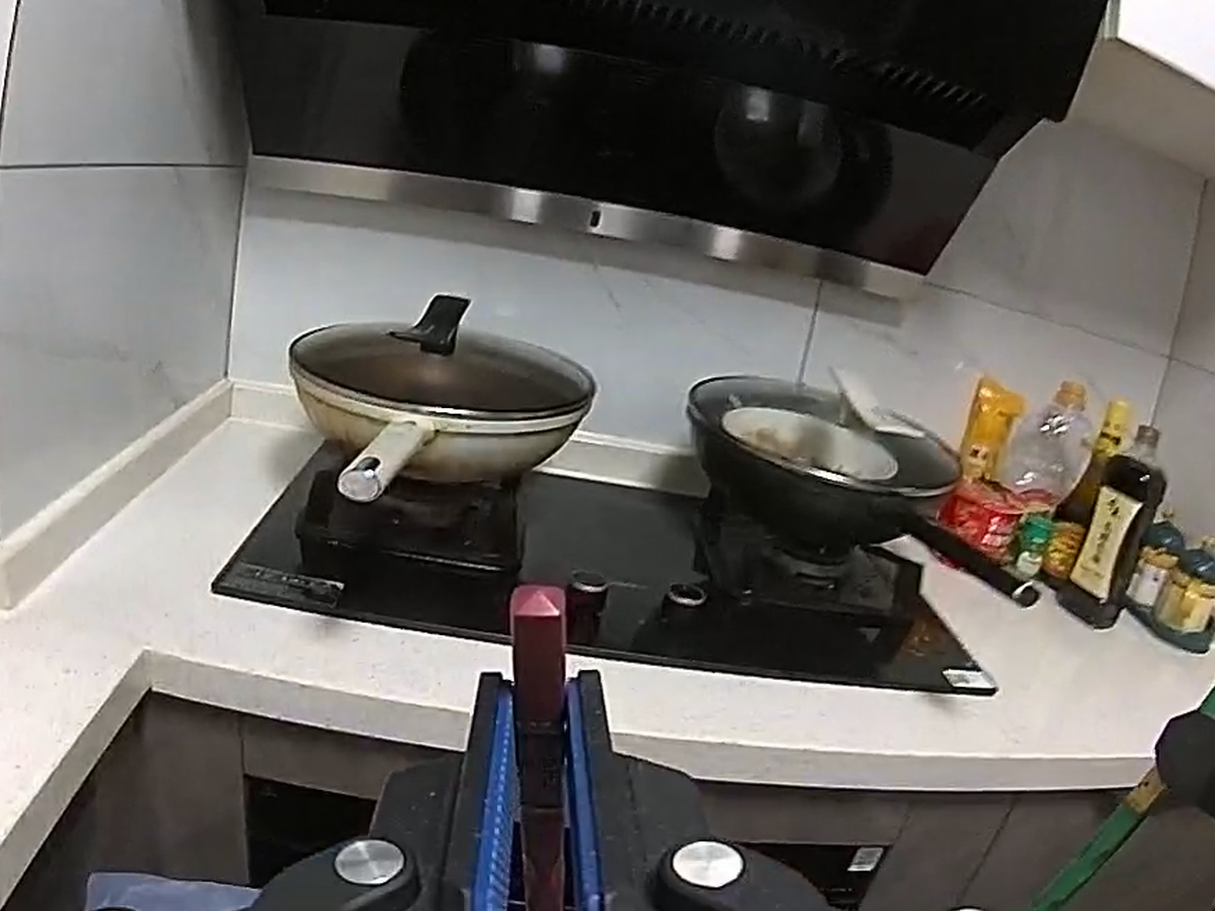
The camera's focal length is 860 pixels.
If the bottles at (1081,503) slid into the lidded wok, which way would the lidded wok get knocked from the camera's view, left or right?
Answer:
Left
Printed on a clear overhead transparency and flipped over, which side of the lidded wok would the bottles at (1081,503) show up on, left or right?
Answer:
Left
